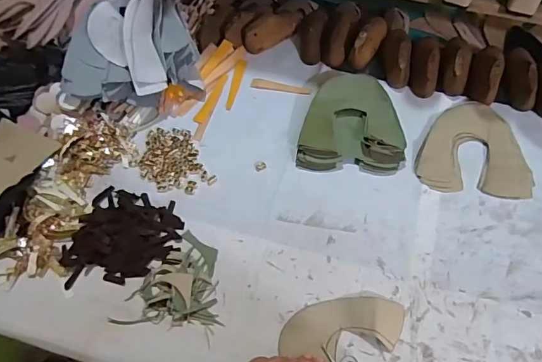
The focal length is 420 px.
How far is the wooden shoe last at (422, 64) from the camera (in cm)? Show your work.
Edges: (427, 36), (422, 98)
Physical size ~ 11.2 cm
Size in the image = sqrt((427 - 422)**2 + (98 - 36)**2) = 62 px
Distance from the camera = focal length * physical size / size in the image = 420 * 11.2 / 62 = 75.9 cm
